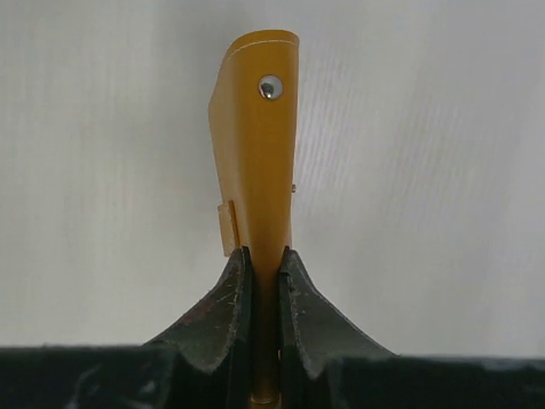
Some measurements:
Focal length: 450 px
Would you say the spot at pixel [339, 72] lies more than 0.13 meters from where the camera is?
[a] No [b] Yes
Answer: b
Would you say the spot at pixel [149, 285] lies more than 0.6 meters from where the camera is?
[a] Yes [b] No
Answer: b
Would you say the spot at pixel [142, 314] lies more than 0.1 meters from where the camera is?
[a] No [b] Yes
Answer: b
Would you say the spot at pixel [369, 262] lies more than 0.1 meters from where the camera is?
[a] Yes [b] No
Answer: a
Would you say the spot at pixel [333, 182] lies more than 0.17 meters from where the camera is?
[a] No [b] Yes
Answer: b
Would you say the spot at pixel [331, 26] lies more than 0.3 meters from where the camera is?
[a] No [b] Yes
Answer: a
